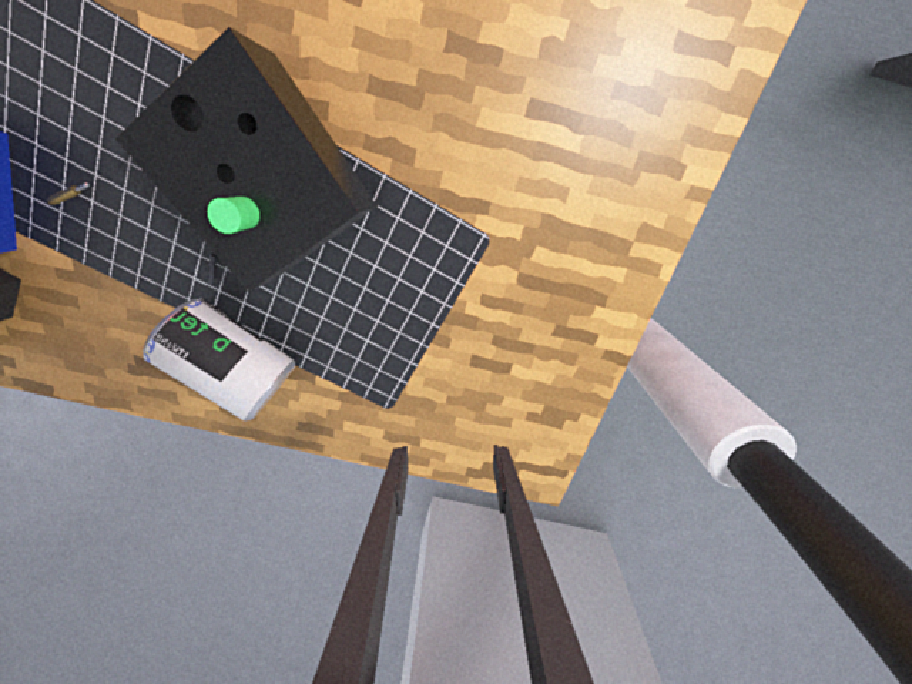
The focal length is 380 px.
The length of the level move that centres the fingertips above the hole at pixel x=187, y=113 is 238 millimeters.
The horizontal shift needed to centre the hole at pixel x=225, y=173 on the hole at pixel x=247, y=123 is 40 millimeters.
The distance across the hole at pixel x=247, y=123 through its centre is 14 millimeters.
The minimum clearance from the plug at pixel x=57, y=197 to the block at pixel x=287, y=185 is 95 millimeters.
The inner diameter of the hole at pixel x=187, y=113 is 22 millimeters.
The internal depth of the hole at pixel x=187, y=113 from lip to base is 11 millimeters.
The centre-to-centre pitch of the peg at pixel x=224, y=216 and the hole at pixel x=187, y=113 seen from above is 70 millimeters.
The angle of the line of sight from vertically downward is 24°.
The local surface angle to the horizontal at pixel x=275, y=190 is 0°.
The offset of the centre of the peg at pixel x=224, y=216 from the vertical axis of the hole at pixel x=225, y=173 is 28 millimeters.
